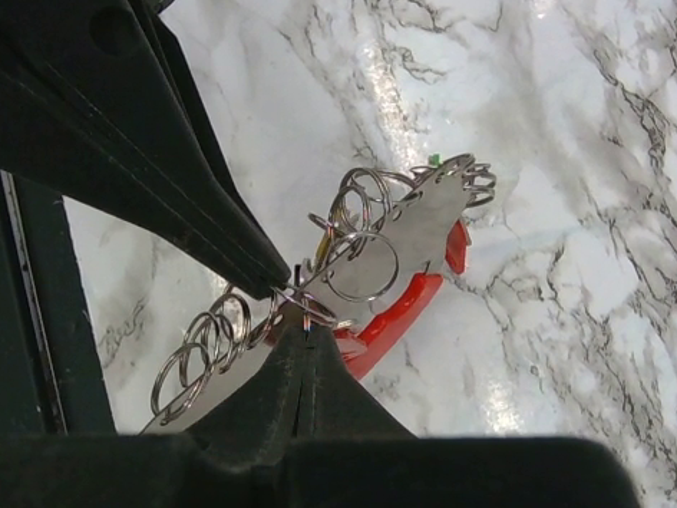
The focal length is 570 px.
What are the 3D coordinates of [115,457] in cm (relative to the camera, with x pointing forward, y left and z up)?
(3.3, 1.3, -1.2)

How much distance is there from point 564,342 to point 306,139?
16.5cm

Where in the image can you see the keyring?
(400, 312)

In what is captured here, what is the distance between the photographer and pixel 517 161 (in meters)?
0.286

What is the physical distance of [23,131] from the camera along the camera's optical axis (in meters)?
0.098

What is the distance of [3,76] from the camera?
9.0cm

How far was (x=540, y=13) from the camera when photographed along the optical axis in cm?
29.4

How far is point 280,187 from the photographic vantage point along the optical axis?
0.975ft

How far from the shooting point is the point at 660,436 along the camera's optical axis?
10.33 inches

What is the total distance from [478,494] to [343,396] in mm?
64

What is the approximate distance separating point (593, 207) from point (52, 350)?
0.962ft

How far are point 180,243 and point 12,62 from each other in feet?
0.166

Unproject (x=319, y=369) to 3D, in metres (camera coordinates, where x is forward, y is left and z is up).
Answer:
(0.109, 0.004, -0.022)

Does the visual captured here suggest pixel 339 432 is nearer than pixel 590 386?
Yes

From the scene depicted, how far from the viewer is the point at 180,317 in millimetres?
294

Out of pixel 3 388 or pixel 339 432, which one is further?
pixel 3 388

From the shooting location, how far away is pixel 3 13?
0.084 meters

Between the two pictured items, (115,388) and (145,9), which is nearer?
(145,9)
